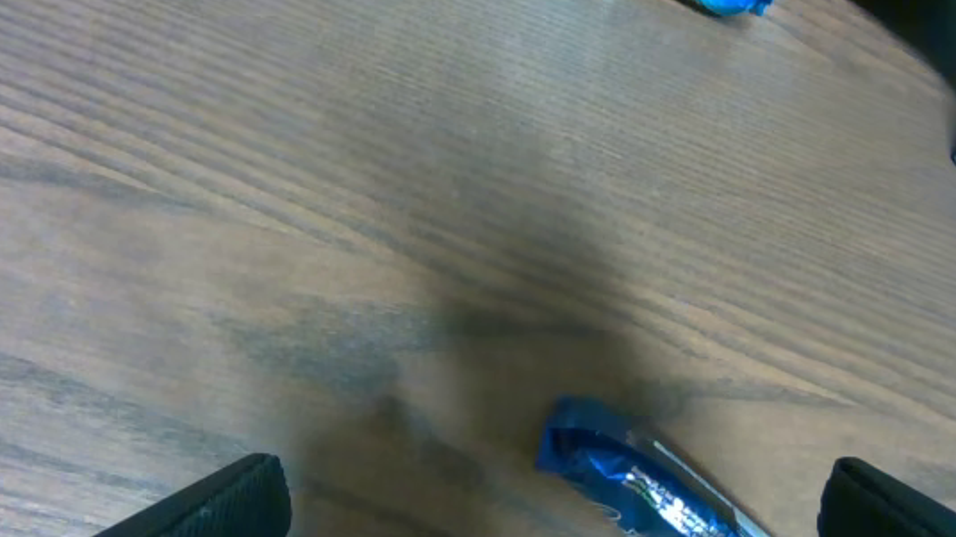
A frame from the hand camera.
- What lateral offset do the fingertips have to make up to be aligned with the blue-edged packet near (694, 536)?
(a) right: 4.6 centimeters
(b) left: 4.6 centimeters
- (a)
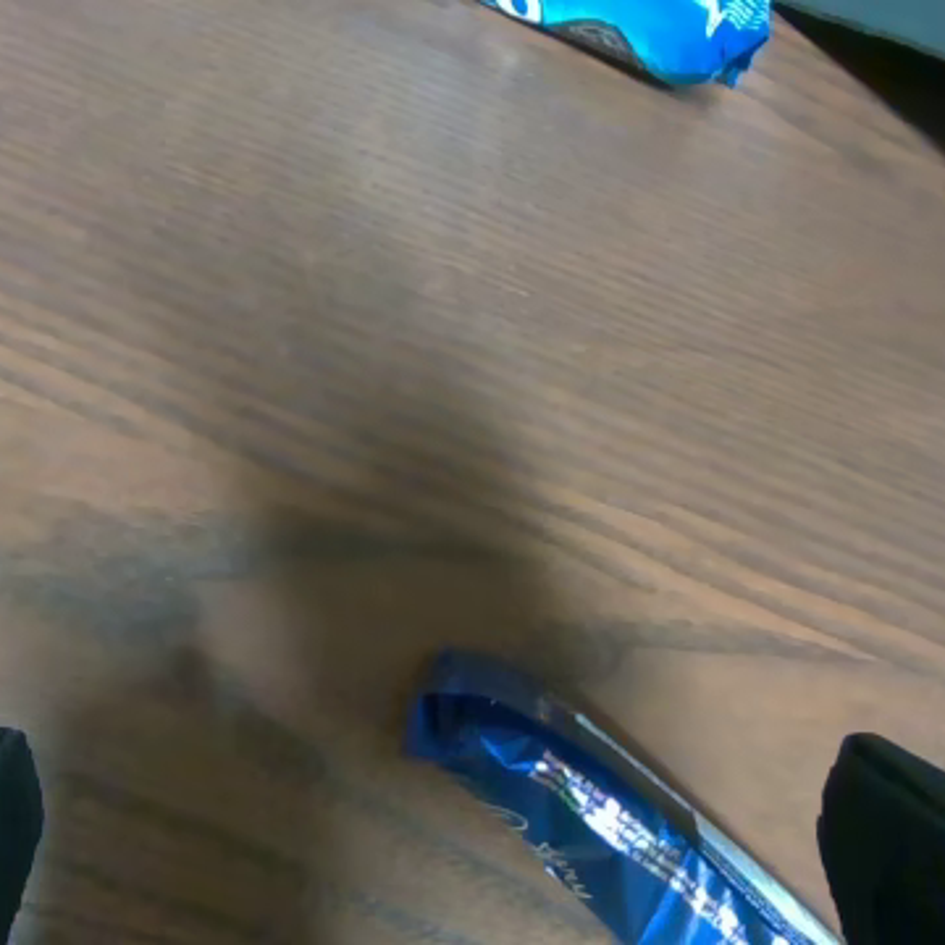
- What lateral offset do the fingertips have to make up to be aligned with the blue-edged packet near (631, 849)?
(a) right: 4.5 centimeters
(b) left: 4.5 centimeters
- (a)
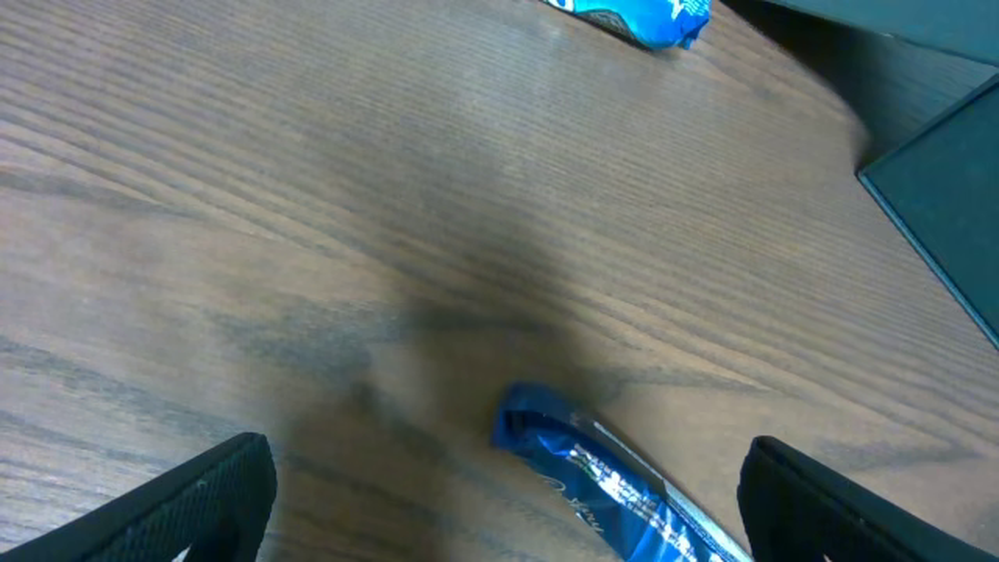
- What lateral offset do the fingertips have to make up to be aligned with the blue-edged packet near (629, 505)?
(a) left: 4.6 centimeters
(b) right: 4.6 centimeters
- (b)
